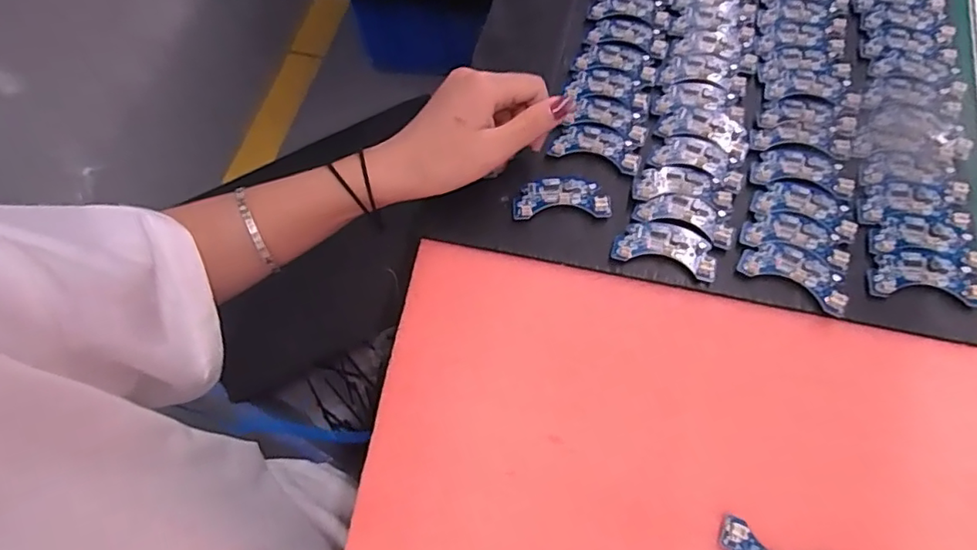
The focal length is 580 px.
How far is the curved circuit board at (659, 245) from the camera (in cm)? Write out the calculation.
Opposite edges: (615, 238), (716, 264)
True span ≈ 6.8 cm
Span in pixels = √((716 - 615)² + (264 - 238)²) = 104 px
Distance from the camera = focal length × true span / span in pixels = 580 × 6.8 / 104 = 37.9 cm
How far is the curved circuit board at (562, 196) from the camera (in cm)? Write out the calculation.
Opposite edges: (512, 200), (609, 197)
True span ≈ 6.7 cm
Span in pixels = √((609 - 512)² + (200 - 197)²) = 97 px
Distance from the camera = focal length × true span / span in pixels = 580 × 6.7 / 97 = 40.1 cm
